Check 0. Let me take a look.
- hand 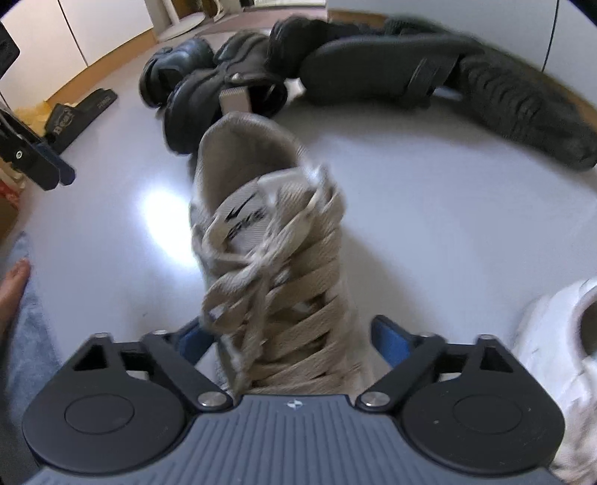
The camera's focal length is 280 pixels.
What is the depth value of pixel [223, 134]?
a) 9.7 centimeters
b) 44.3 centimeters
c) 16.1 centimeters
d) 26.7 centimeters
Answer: c
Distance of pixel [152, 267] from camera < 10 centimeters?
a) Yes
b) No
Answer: b
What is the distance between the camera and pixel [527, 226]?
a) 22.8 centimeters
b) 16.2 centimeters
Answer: a
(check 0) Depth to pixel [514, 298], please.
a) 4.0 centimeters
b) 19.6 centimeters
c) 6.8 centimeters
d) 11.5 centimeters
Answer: b
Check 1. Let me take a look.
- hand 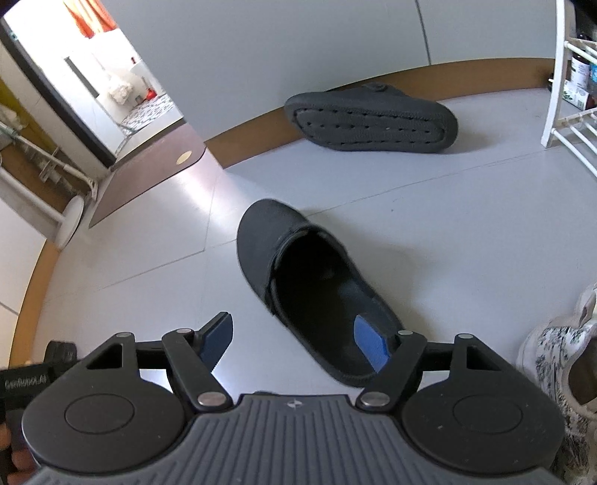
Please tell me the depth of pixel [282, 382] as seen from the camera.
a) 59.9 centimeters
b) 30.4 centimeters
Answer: b
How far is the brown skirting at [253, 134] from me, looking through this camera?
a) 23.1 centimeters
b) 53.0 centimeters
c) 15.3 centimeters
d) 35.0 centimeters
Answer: b
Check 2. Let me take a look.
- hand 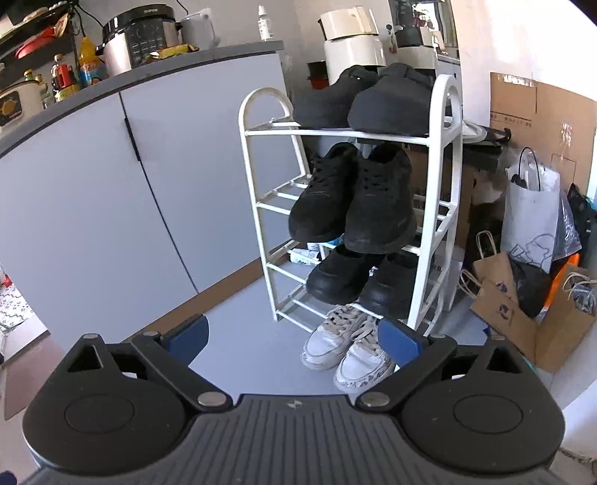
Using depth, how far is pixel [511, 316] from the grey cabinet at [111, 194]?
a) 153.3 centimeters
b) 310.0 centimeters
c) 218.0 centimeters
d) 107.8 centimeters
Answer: d
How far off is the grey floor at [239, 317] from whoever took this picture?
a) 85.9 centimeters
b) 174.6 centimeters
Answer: a
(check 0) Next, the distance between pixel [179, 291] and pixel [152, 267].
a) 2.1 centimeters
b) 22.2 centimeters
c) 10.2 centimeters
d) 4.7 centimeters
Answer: d
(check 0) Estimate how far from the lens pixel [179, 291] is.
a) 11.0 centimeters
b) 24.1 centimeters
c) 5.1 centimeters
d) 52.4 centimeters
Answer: b
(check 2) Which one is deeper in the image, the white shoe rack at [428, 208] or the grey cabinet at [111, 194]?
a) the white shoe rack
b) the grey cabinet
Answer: b
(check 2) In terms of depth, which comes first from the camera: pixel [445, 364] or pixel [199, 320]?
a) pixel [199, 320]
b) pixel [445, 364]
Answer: b
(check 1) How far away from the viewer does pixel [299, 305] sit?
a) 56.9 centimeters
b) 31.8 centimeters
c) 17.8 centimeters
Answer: b
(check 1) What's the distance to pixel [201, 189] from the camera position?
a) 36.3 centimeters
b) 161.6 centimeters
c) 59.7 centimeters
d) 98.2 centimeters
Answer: c
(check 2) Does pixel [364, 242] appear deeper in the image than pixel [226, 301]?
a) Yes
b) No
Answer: b
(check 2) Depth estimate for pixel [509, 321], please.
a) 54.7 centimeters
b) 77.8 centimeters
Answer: a
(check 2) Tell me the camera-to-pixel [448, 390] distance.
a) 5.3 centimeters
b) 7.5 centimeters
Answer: a
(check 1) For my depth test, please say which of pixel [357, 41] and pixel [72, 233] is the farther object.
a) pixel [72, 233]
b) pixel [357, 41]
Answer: a
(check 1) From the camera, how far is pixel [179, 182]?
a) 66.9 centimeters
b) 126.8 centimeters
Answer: a
